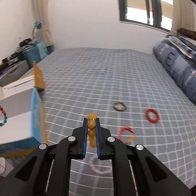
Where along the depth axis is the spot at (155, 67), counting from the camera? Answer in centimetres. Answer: Around 77.8 cm.
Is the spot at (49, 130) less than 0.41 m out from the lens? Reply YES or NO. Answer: YES.
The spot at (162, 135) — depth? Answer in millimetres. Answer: Around 274 mm.
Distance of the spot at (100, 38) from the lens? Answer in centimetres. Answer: Around 99.7 cm.
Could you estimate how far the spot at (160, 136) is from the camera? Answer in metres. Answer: Around 0.272 m.
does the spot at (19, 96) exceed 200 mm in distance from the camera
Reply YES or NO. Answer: YES.
